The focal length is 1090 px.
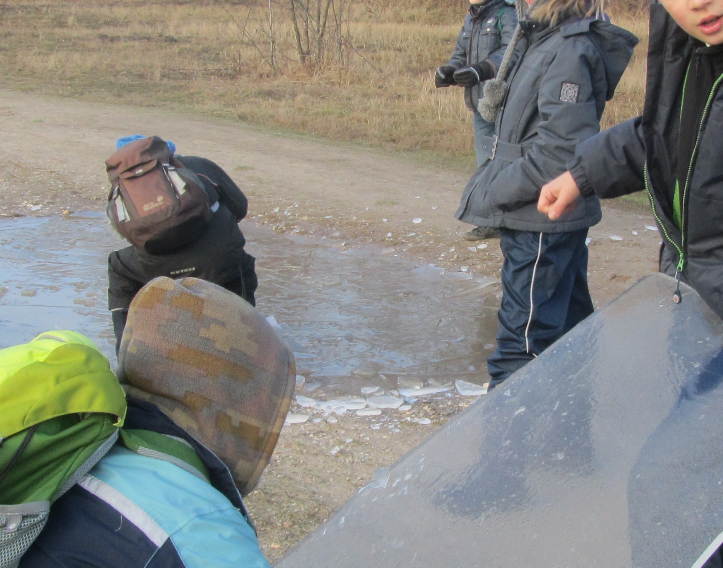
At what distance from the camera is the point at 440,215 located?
812cm

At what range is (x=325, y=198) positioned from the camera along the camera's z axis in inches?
346

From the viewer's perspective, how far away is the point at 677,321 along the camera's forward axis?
7.49 feet

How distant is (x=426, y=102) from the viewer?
12.9 meters

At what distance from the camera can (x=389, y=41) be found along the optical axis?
19182mm

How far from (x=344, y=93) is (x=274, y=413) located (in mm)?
12847

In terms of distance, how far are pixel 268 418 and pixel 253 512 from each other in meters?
1.64

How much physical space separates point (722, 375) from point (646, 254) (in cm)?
483

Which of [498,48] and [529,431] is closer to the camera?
[529,431]

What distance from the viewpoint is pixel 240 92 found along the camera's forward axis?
48.9 feet

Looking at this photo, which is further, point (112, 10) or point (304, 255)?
point (112, 10)

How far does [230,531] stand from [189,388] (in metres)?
0.33

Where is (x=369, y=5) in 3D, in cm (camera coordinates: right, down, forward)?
(19, -631, 2520)

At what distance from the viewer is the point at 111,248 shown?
24.6ft

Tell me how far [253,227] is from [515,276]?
4.44m

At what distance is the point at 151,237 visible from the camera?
377cm

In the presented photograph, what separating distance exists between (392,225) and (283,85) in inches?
316

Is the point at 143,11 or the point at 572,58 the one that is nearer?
the point at 572,58

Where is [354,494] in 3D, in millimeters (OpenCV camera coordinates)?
(-21, 620, 3189)

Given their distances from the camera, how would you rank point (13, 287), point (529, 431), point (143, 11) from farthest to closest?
point (143, 11) → point (13, 287) → point (529, 431)

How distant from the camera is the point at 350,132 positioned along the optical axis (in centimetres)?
1178

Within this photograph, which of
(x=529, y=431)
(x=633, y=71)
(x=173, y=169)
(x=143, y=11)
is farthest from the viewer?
(x=143, y=11)

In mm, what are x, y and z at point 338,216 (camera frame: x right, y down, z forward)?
(-168, -500, 8243)
